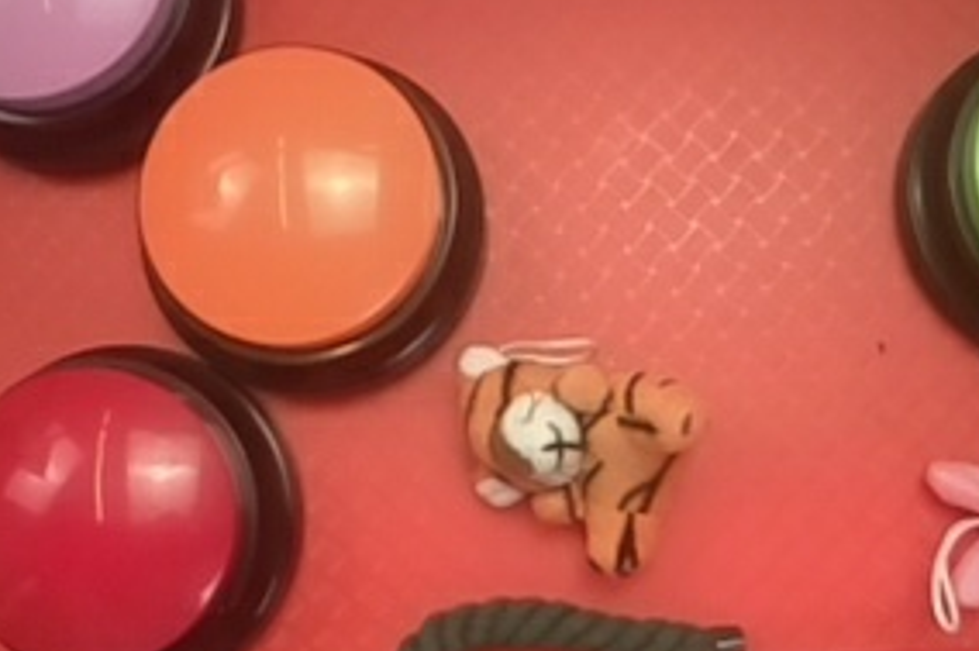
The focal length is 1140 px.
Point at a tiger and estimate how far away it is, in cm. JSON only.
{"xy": [580, 442], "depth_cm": 26.5}
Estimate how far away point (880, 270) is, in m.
0.293
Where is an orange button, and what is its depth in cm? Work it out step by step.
Position in the image: (291, 198)
Edge pixels: (139, 210), (480, 210)
Apparent size = 480 - 139 = 341 px
Physical size ≈ 7.9 cm
Distance = focal length · physical size / apparent size = 1140 · 7.9 / 341 = 26.4 cm
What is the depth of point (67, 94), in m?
0.268
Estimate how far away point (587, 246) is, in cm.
29.2
